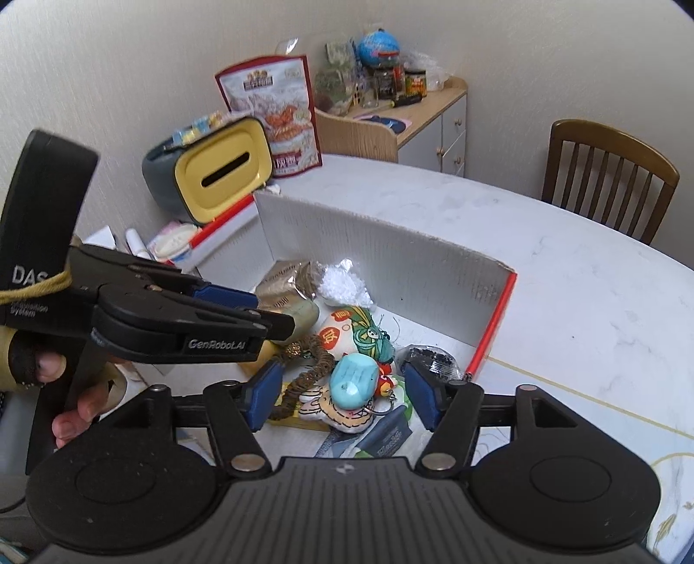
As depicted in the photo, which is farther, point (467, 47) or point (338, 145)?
point (467, 47)

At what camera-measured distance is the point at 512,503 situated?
0.04m

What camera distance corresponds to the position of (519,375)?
26.3cm

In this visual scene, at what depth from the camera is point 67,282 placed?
87 mm

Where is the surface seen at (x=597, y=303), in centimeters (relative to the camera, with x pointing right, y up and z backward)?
(29.9, -1.6, -29.5)

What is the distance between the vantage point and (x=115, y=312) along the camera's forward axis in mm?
98

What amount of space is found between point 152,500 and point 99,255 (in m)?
0.17

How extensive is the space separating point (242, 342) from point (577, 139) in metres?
1.00

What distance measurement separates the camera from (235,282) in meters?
0.36

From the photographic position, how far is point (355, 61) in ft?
2.31

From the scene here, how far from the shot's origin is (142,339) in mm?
104

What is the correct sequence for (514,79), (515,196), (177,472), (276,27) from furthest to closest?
1. (514,79)
2. (276,27)
3. (515,196)
4. (177,472)

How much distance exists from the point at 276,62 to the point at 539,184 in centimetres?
95.9

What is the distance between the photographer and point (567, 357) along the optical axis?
26.2 cm

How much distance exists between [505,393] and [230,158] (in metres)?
0.48

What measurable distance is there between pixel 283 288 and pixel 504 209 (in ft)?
1.11

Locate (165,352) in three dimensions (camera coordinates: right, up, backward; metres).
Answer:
(-0.071, -0.025, -0.113)

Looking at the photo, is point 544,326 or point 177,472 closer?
point 177,472

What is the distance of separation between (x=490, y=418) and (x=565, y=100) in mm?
1087

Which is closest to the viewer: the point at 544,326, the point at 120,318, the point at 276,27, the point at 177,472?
the point at 177,472

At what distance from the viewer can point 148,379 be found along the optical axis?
0.30 meters

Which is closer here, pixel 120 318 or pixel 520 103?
pixel 120 318

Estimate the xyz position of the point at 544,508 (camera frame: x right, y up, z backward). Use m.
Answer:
(0.034, -0.037, -0.038)
